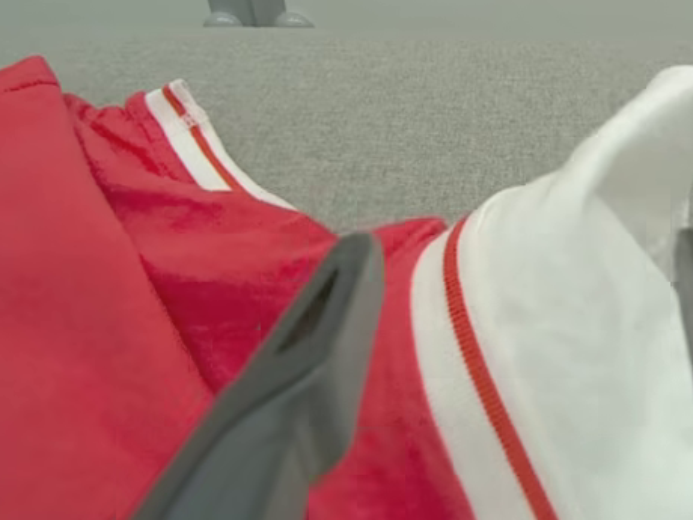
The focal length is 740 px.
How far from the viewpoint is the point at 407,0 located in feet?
2.19

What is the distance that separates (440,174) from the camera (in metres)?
0.26

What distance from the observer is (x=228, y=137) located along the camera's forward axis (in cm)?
29.5

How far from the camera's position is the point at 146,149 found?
27.2cm

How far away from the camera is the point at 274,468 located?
0.08 meters

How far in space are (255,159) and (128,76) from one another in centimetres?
10.4

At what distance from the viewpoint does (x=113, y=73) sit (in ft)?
1.16

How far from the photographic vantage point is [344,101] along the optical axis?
12.23 inches

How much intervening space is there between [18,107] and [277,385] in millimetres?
236

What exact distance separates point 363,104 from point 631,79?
0.391 feet

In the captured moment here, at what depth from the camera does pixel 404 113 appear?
0.983 ft

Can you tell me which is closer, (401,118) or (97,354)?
(97,354)

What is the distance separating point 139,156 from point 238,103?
5.9 cm

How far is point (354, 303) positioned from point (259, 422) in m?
0.02

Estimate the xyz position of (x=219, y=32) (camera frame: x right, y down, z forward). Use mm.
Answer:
(-66, -121, 405)

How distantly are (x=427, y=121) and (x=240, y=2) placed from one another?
0.47 m

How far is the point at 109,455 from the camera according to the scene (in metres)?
0.18

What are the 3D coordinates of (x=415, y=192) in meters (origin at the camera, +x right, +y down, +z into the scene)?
(0.024, -0.023, 0.257)

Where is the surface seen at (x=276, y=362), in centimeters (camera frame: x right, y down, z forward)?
(-0.7, 1.1, 8.8)
